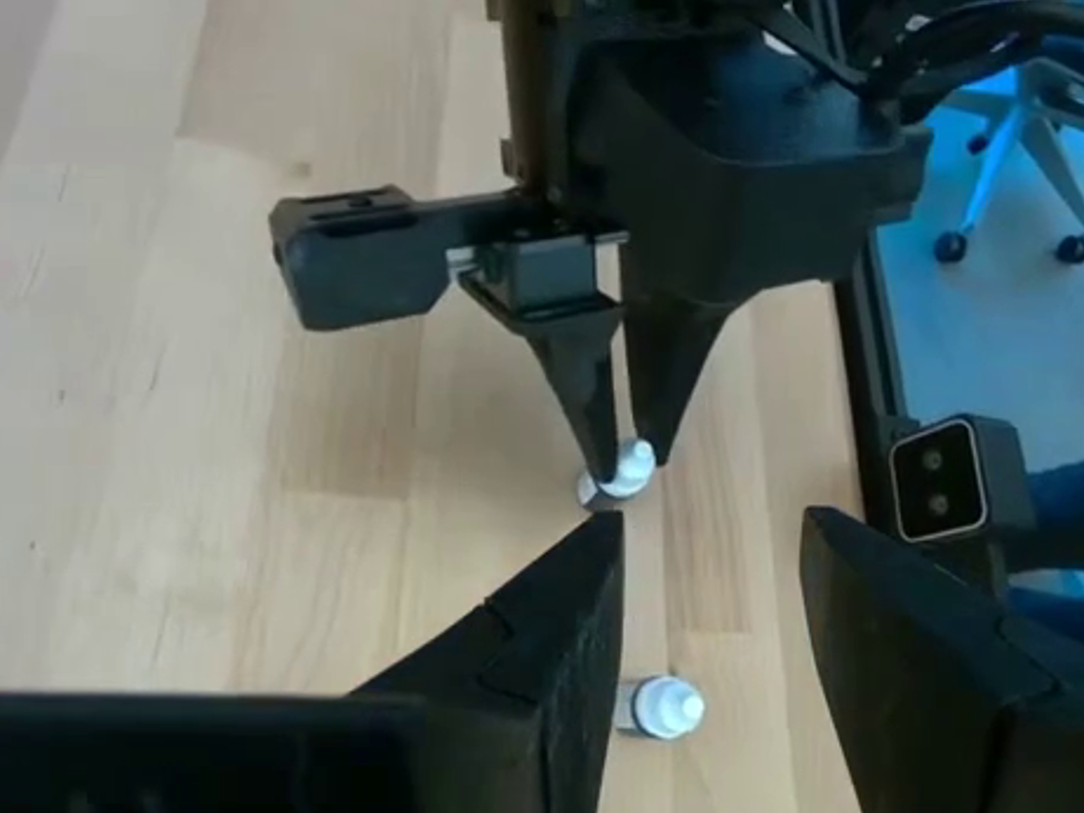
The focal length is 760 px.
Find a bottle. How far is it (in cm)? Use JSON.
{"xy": [664, 706], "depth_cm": 22.7}
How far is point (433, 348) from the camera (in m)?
0.283
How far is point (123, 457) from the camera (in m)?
0.234
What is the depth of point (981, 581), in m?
0.285
